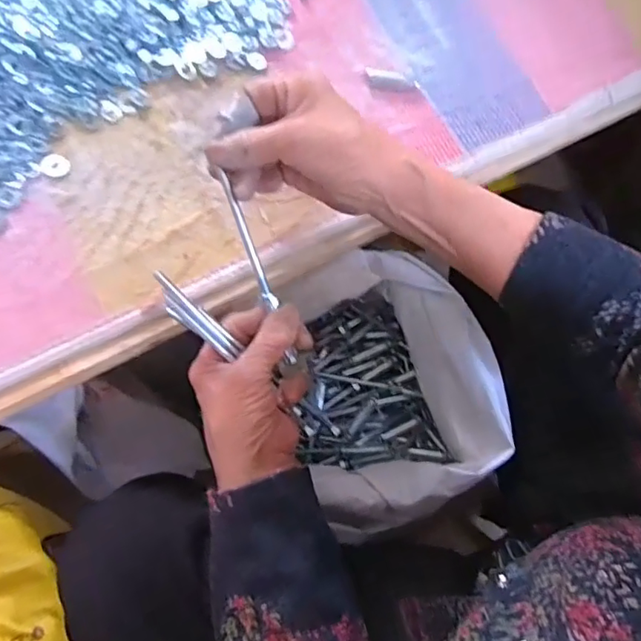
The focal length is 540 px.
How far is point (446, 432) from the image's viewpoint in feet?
1.73

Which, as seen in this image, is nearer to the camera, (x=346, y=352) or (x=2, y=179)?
(x=2, y=179)

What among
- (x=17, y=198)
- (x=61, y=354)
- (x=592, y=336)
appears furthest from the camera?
(x=17, y=198)

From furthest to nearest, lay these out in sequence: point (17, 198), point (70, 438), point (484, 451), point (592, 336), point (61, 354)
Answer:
1. point (70, 438)
2. point (484, 451)
3. point (17, 198)
4. point (61, 354)
5. point (592, 336)

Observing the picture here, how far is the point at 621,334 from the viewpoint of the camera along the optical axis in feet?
1.06

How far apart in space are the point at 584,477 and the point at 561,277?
0.662 feet

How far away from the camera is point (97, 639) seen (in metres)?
0.38

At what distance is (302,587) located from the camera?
343mm

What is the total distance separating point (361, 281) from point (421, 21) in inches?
9.13

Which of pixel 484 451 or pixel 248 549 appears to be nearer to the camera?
pixel 248 549

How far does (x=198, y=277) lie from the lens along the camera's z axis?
16.51 inches

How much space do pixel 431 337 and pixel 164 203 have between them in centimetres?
26.5

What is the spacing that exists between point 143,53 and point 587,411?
476mm

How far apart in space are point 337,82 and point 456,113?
0.335 feet

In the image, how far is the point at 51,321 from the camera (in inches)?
16.14

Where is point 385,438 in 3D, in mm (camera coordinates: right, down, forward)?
(72, 130, 580)

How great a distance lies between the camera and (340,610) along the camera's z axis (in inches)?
14.02

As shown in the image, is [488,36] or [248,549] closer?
[248,549]

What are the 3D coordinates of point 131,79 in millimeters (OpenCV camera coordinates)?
(-153, -197, 473)

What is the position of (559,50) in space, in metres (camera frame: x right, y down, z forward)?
(0.208, -0.232, 0.471)

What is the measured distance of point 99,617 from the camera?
0.38 m

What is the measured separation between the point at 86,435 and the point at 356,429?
0.31 m

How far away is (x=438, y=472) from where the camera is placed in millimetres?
486
